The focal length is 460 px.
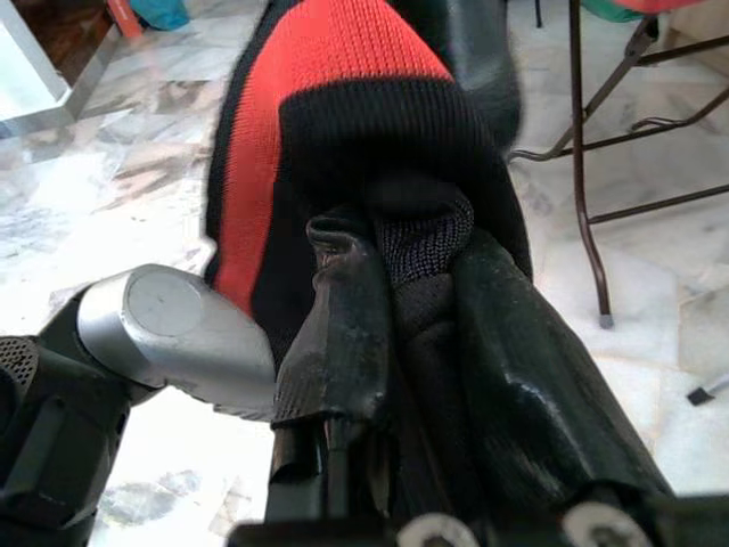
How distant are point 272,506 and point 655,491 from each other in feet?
0.186

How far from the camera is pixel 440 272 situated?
77mm

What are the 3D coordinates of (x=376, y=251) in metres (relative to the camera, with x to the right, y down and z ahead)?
(0.002, -0.003, 0.081)

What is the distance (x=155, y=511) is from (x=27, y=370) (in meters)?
0.770

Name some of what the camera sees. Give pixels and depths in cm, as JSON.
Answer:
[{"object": "collar", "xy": [329, 92], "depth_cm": 7.7}]

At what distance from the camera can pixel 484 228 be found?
87mm

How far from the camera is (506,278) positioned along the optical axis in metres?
0.069

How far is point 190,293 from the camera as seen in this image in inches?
11.34

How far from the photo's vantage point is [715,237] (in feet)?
3.558

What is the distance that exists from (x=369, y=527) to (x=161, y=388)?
0.852 ft

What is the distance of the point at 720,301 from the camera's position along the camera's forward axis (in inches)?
37.72

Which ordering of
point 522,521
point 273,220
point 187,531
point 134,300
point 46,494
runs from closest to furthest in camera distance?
1. point 522,521
2. point 273,220
3. point 46,494
4. point 134,300
5. point 187,531

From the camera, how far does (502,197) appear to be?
0.283 ft

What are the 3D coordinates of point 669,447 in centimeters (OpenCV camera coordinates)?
(52.1, 30.9, 78.6)

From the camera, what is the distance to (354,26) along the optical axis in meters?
0.081

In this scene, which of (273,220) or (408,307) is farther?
(273,220)

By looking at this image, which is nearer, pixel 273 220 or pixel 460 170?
pixel 460 170
